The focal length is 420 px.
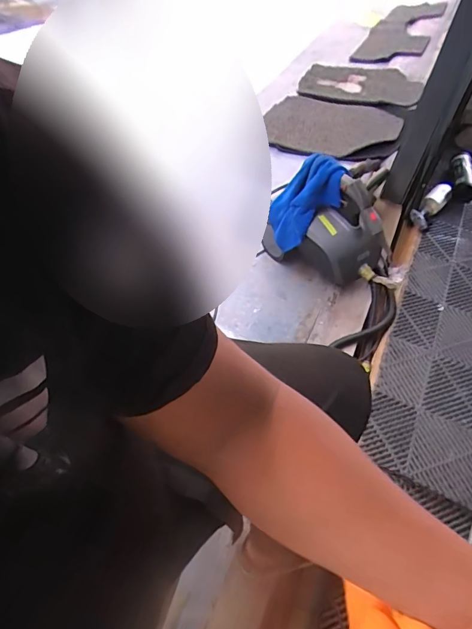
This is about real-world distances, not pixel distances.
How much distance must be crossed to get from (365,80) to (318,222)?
1.256 metres

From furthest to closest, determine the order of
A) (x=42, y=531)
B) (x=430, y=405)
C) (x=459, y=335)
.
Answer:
(x=459, y=335) > (x=430, y=405) > (x=42, y=531)

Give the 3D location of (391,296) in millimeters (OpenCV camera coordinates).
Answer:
(476, -56, 1287)

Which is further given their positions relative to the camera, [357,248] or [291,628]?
[357,248]

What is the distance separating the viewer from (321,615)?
0.843 metres

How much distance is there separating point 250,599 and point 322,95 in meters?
2.046

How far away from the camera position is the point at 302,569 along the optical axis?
2.890ft

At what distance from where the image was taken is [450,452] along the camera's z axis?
1056 millimetres

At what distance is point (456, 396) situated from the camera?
1157 millimetres

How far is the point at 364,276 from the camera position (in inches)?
51.56

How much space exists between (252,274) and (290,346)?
84.8 cm

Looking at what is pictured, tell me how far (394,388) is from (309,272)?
453 millimetres

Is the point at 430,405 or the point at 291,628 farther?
the point at 430,405

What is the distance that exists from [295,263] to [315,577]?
2.958 ft

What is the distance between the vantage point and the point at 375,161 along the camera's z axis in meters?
1.634

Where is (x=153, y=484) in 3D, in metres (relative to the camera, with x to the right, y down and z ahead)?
(-0.084, 0.172, 0.426)

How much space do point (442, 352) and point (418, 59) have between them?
1.767 m

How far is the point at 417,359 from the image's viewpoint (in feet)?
4.004

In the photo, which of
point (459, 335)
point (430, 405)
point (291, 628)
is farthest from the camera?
point (459, 335)

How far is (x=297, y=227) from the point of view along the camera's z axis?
126.5 centimetres

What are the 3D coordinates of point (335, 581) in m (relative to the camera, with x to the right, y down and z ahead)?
(0.206, 0.551, 0.867)

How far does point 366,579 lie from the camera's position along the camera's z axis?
0.326 m

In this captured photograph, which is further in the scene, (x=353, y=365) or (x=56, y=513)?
(x=353, y=365)
